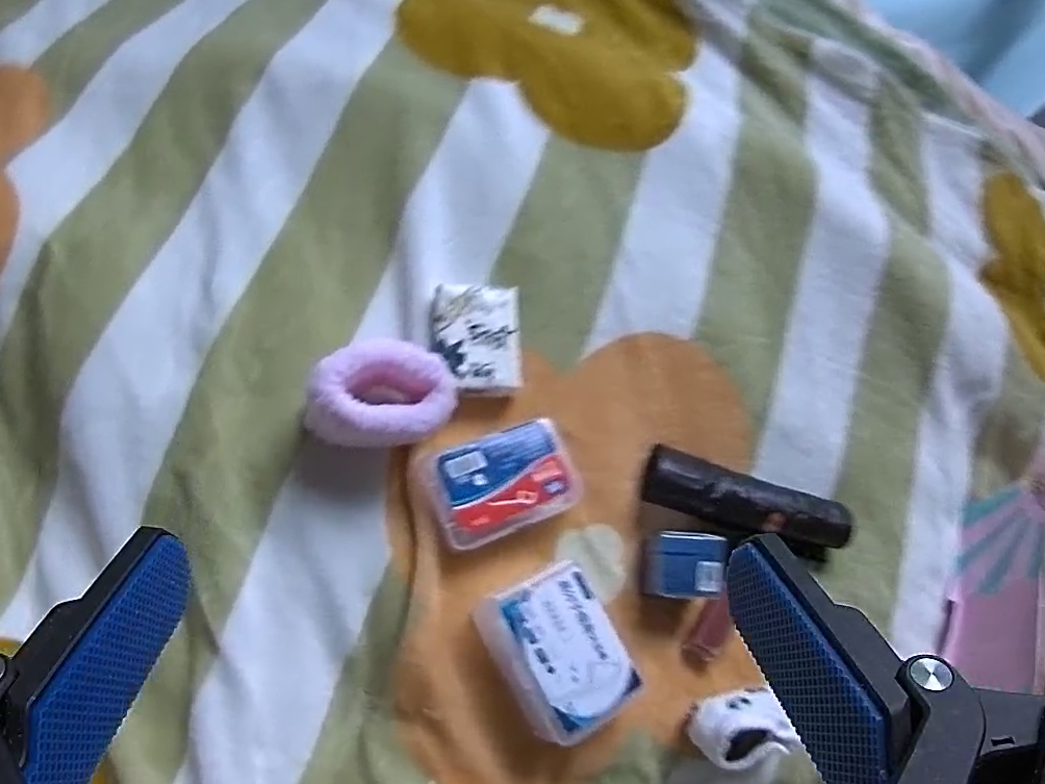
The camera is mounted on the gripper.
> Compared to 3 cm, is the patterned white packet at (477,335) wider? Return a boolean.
true
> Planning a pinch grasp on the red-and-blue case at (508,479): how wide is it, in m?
Roughly 0.054 m.
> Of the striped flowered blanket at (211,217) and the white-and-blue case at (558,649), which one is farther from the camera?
That's the striped flowered blanket.
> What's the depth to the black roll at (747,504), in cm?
Depth: 34.8 cm.
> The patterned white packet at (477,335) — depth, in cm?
That's 36.4 cm.
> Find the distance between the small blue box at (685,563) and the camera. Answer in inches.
About 12.7 in.
